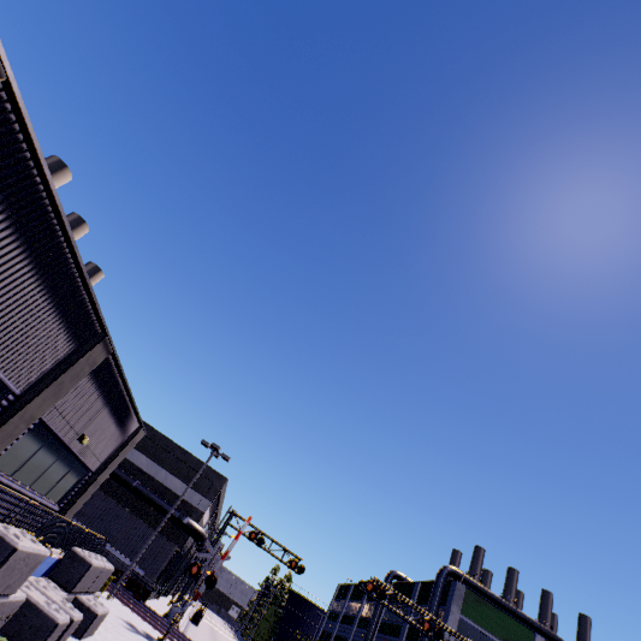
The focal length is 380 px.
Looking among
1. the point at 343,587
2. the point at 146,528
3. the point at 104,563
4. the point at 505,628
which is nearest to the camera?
the point at 104,563

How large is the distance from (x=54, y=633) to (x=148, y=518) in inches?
1088

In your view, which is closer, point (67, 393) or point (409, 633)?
point (67, 393)

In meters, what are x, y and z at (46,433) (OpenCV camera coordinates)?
(-8.31, 3.39, 11.46)

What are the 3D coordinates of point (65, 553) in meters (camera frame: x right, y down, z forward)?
(-8.62, 7.83, 12.89)

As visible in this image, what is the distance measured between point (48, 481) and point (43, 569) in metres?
2.61

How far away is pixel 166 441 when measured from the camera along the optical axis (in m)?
37.5

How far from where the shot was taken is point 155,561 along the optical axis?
28682 millimetres

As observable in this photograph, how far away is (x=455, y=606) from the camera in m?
35.9

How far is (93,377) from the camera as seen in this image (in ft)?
38.9

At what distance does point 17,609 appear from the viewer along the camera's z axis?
30.5 ft

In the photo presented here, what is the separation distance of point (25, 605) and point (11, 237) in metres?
9.15

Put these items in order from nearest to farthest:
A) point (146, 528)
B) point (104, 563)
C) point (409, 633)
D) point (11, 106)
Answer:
point (11, 106), point (104, 563), point (146, 528), point (409, 633)

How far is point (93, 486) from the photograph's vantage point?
15895mm

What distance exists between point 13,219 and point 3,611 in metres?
8.76

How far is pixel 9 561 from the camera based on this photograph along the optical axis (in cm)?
764

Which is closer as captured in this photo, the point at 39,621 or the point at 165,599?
the point at 39,621

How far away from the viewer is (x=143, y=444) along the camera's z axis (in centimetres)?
3713

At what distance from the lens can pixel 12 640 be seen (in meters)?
9.16

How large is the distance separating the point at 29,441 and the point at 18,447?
0.32m

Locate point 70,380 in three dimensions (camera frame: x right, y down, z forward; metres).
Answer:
(-6.97, 1.65, 10.52)

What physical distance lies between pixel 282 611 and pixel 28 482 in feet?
286

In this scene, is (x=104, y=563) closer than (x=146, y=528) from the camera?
Yes
